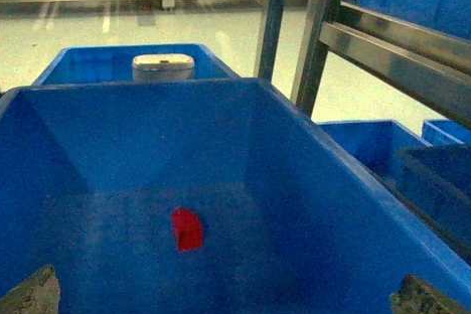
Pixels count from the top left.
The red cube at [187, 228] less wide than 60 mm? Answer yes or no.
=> yes
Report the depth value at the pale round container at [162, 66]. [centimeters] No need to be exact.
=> About 84 cm from the camera.
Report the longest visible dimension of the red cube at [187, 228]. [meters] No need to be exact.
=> Somewhere around 0.06 m.
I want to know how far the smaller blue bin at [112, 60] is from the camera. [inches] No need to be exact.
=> Looks like 38 in.
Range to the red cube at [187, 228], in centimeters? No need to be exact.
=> It's roughly 51 cm from the lens.
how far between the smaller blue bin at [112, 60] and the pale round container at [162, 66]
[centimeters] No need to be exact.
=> It's about 19 cm.
